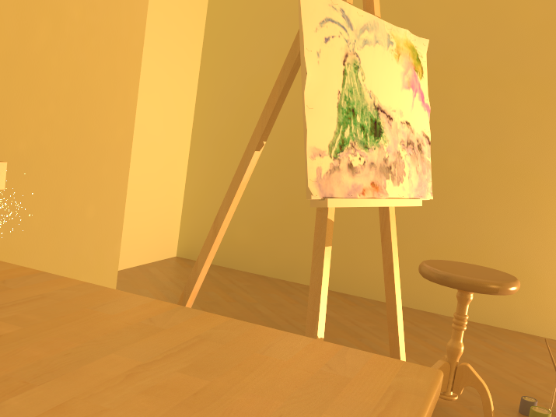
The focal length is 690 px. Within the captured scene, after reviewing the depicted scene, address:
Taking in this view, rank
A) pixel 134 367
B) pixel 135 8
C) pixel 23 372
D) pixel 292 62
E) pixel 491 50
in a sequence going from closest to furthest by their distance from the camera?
1. pixel 23 372
2. pixel 134 367
3. pixel 135 8
4. pixel 292 62
5. pixel 491 50

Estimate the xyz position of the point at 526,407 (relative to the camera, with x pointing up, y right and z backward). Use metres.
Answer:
(-0.76, 0.95, -2.66)

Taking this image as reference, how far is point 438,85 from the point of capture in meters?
4.11

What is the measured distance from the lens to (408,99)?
297cm

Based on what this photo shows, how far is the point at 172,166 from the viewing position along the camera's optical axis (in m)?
4.49

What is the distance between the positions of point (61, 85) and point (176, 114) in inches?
130

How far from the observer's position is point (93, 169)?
1280 mm

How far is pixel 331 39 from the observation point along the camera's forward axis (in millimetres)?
2451

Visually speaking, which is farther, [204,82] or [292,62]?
[204,82]

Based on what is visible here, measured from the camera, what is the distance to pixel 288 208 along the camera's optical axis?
4465 millimetres

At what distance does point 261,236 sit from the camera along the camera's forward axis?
4534 millimetres

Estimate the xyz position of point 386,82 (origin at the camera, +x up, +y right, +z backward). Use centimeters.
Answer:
(51, 44, -280)

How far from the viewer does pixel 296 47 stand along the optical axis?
286 cm

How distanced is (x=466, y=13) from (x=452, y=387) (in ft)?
7.79

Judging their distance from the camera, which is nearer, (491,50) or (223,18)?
(491,50)

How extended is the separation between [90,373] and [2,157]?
0.60 metres

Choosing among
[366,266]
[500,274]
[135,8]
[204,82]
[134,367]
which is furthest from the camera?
[204,82]

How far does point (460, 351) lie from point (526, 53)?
2134 mm

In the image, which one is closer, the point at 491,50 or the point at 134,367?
the point at 134,367

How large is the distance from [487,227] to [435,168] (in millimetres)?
454

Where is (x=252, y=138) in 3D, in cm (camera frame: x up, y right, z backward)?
(30, -11, -300)

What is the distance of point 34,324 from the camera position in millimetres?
658

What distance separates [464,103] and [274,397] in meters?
3.74
